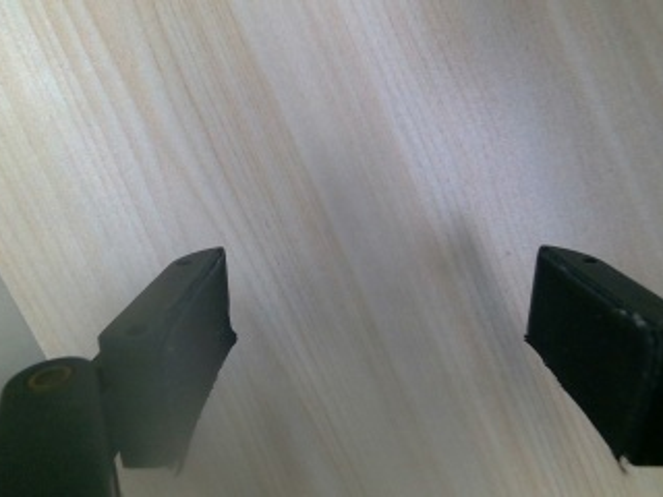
> How far away from the viewer does the spot at pixel [373, 230] sit?
139 millimetres.
> So which is further, the spot at pixel [139, 61] or the spot at pixel [191, 446]?
The spot at pixel [191, 446].
> For this image, is the spot at pixel [156, 65] less than 90 millimetres away from the camera? Yes or no?
No.
> How far is the spot at pixel [185, 21] from where the picture was taken?
133 millimetres.
> what depth is the spot at pixel [50, 143] at
143 millimetres.
> How distant is the spot at pixel [156, 65] from the spot at pixel [510, 328]?
136 millimetres.
> How far is the spot at pixel [50, 143] away from the spot at pixel [185, 21]?
57 millimetres.
